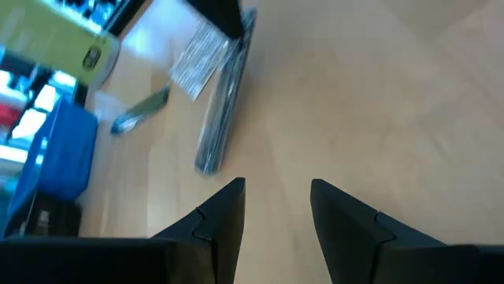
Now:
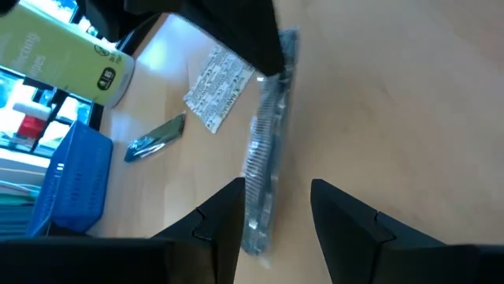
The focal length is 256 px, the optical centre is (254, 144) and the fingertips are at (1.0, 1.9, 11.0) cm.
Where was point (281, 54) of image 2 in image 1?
[242, 25]
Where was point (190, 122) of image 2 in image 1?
[174, 93]
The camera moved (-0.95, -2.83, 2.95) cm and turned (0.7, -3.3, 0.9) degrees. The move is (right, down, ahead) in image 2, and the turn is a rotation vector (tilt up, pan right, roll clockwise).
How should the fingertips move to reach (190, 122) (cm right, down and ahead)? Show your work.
Same point in image 1: (174, 93)
Lens distortion: small
Corrected for the turn = (174, 93) rotated by (-0.7, 3.3, -0.9) degrees = (189, 98)
Shift in y = 98 - 122 = -24 px
Pixels from centre = 98 - 144 = -46 px
Depth = (focal length × move down - pixels from centre × move ahead) / shift = (256 × (-2.83) - (-46) × 2.95) / (-24) = (-724.48 - (-135.7)) / (-24) = -588.78 / (-24) = 24.5 cm
Right of the camera = (x - centre x) × depth / focal length = (190 - 254) × 24.5 / 256 = -6.1 cm
Down from the camera = (y - centre y) × depth / focal length = (122 - 144) × 24.5 / 256 = -2.1 cm
Offset = (right, down, depth) - fingertips = (-6.1, -2.1, 24.5) - (1.0, 1.9, 11.0) = (-7.1, -4.0, 13.5) cm
Between the fingers? no
